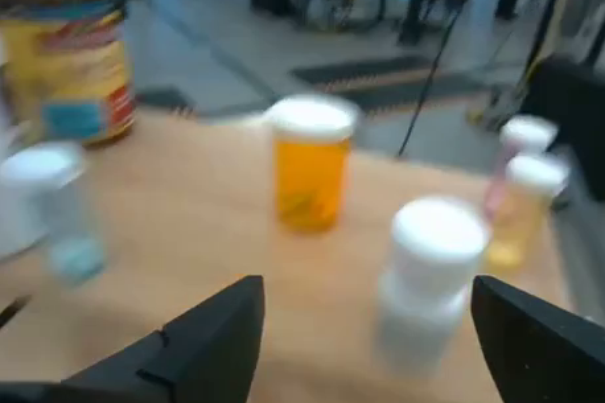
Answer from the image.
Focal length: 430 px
If a laser pointer held at the small white bottle at (431, 279) put its dot on the orange vial at (311, 163), in which direction across the image was it shining, left or right?
A: left
B: right
Answer:
A
If a cloth were dragged sideways across the view toward the right, which would be the final one it met, the small white bottle at (431, 279) or the orange vial at (311, 163)?
A: the orange vial
B: the small white bottle
Answer:
B
